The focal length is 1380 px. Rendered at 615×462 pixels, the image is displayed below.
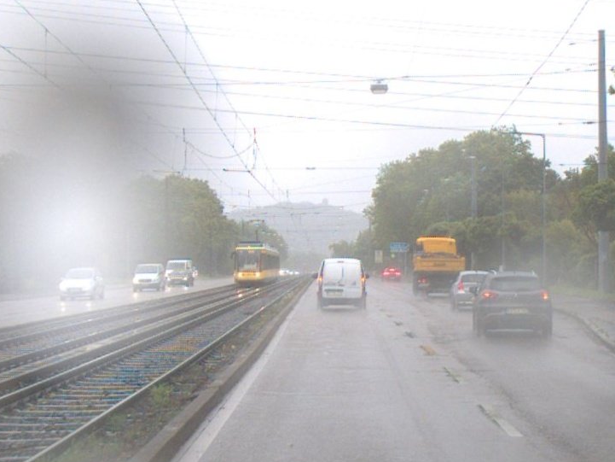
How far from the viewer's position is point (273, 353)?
27.6 m

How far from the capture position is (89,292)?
73574mm

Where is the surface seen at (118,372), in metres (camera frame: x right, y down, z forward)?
(-3.28, 2.35, 24.13)

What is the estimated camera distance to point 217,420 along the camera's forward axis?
579 inches

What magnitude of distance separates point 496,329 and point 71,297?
4644 cm

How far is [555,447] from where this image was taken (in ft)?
41.2

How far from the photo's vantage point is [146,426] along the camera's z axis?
50.3 ft

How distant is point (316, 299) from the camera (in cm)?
4785

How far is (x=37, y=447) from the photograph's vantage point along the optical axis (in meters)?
13.6

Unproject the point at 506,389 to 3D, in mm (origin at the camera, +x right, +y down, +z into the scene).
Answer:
(2810, 2136, 19340)

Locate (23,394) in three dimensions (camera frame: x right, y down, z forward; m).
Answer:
(-3.98, 2.20, 19.57)

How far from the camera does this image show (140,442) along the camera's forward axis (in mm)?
13316

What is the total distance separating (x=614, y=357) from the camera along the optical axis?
87.0 ft
